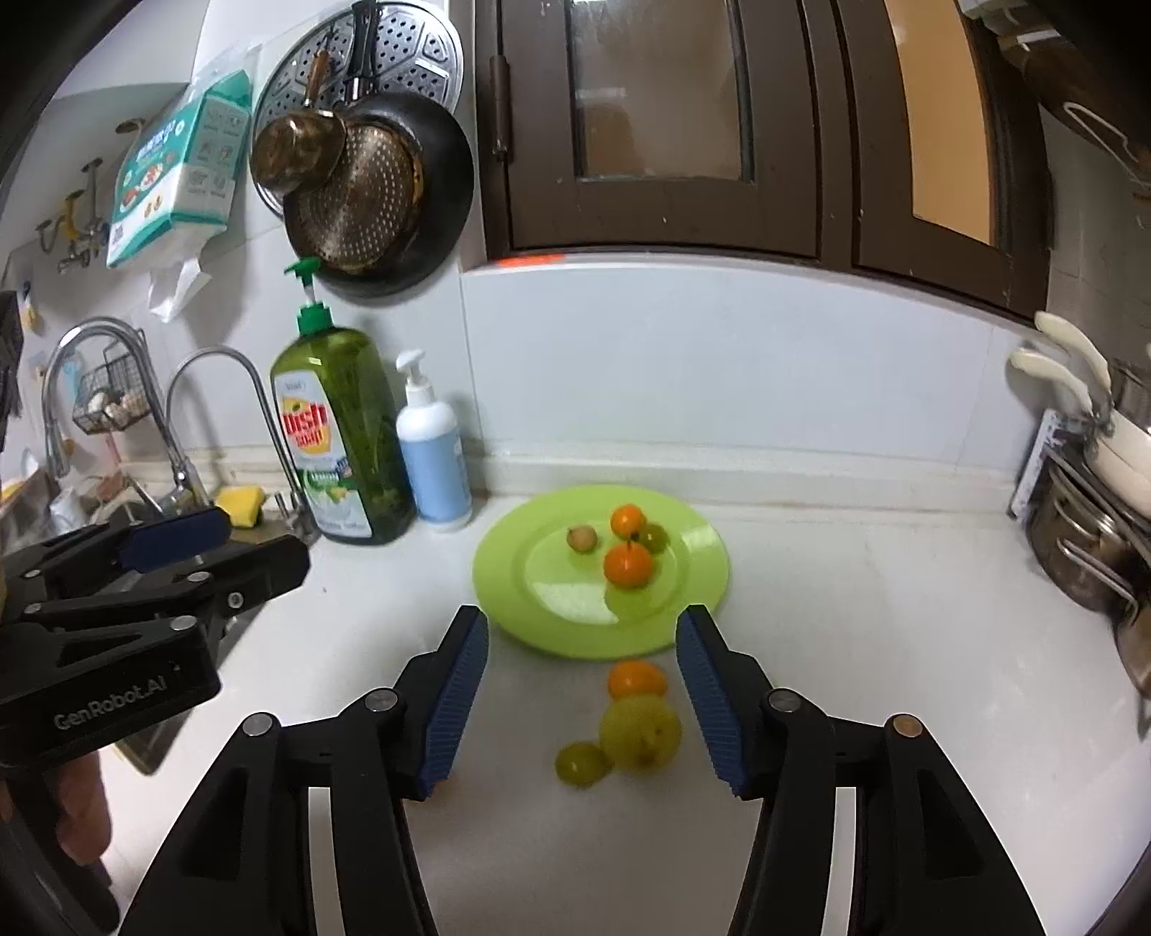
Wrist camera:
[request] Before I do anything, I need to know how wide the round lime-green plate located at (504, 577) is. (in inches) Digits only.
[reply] 8.6
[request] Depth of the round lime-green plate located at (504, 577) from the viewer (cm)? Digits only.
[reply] 37.4
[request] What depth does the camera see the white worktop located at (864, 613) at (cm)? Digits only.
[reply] 32.3
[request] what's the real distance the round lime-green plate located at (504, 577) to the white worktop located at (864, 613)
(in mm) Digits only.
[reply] 320
